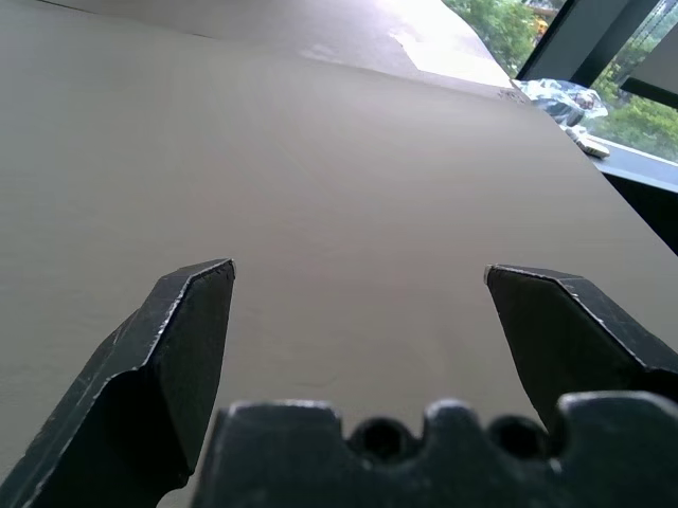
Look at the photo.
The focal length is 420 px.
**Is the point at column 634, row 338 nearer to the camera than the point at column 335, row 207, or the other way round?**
The point at column 634, row 338

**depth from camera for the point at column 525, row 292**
0.088 metres

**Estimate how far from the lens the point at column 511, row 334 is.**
0.097 metres

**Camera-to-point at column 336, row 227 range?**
0.234 metres

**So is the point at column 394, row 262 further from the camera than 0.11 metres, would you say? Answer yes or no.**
Yes

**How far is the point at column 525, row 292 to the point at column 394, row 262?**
0.139 metres

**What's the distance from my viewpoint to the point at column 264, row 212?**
0.225 metres

